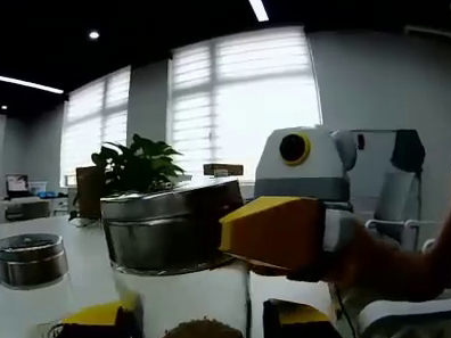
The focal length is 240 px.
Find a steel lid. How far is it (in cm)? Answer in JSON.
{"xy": [210, 197], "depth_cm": 7.4}
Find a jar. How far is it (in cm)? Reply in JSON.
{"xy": [185, 290], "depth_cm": 7.4}
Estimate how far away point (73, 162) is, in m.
3.58
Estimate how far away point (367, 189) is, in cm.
161.7
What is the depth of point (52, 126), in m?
3.80
